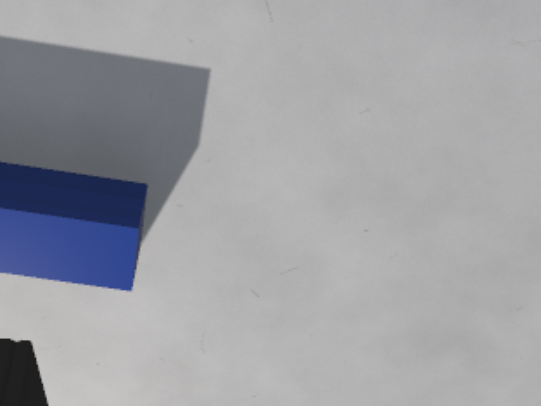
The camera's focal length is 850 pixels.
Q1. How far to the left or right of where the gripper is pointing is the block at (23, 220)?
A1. 9.0 cm left

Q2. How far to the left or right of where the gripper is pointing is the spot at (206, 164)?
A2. 1.6 cm left

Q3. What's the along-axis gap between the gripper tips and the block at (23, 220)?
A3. 18.7 cm

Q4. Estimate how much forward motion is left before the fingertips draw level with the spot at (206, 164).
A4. 21.8 cm

